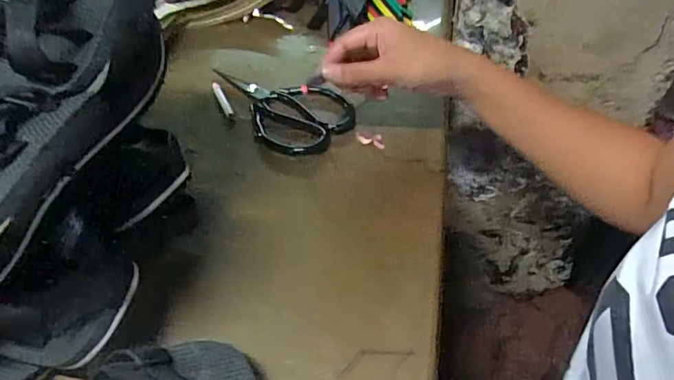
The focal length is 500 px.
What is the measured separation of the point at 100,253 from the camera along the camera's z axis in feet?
1.111

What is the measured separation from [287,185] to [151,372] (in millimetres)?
215

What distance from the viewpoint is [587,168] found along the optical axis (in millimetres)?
426

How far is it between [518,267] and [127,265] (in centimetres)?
58.1

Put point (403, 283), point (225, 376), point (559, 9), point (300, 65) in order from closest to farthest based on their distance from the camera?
1. point (225, 376)
2. point (403, 283)
3. point (559, 9)
4. point (300, 65)

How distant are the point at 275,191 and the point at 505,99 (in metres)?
0.219

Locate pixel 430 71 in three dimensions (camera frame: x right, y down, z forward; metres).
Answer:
(0.079, -0.101, 0.430)

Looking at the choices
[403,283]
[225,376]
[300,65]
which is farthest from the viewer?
[300,65]

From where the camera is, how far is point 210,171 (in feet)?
1.608

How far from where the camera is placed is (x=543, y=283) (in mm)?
769

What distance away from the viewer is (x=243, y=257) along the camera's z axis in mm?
422

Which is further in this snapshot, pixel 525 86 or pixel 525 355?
pixel 525 355

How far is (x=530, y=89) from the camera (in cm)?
42.4

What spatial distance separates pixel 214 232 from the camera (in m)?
0.433

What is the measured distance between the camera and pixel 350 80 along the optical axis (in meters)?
0.440

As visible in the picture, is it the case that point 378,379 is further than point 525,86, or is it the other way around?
point 525,86

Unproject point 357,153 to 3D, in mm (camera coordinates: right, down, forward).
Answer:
(21, -36, 493)

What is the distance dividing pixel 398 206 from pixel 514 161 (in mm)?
219

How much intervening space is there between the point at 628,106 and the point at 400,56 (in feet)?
0.828

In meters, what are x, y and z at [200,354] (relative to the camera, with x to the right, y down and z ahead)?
(-0.090, 0.108, 0.331)

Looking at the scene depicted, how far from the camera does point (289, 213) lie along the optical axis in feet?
1.497

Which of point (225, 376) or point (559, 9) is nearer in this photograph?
point (225, 376)

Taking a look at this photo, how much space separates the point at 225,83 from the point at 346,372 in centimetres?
35.8
